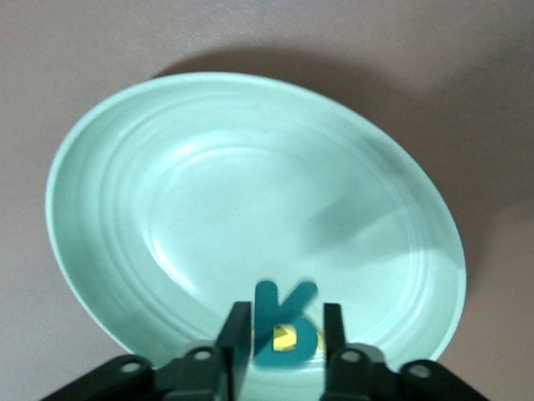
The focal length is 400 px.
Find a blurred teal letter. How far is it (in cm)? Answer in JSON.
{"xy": [279, 319], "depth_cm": 16.9}
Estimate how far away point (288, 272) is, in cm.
21.1
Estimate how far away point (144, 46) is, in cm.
16.9
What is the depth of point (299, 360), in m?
0.156
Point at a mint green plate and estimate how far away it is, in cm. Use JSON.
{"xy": [185, 193], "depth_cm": 19.8}
